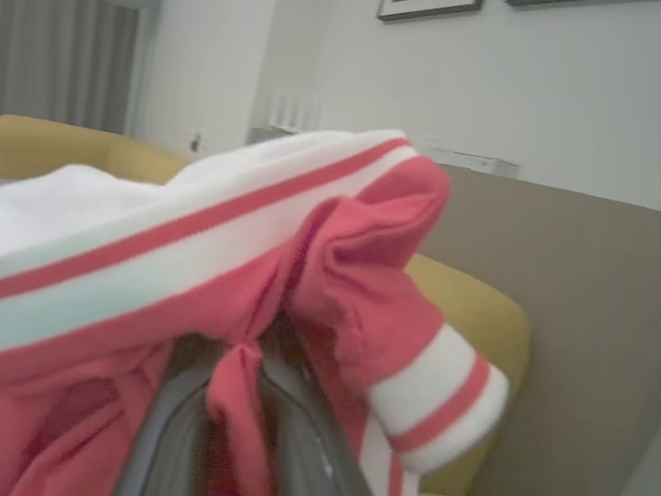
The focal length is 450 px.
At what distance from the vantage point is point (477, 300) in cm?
87.8

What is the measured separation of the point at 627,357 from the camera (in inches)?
34.14

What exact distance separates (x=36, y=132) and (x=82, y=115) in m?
0.94

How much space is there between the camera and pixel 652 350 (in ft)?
2.77

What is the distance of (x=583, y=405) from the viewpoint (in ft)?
2.97

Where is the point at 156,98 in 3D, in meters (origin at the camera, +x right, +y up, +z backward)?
(-1.098, 0.962, -2.740)

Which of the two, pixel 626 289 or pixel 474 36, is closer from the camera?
pixel 626 289

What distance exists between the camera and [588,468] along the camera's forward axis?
886mm

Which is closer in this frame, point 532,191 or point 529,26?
point 532,191

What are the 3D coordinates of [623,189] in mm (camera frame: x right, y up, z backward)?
(646, 129, -1144)

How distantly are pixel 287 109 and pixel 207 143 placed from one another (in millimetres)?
460

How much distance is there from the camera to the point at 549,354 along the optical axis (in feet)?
3.15

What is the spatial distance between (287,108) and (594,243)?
1.34 metres

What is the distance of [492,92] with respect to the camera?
1396 mm

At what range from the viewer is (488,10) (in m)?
1.43

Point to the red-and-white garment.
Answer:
(199,253)

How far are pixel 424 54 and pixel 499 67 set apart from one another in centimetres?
28.8

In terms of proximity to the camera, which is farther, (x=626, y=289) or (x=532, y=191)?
(x=532, y=191)
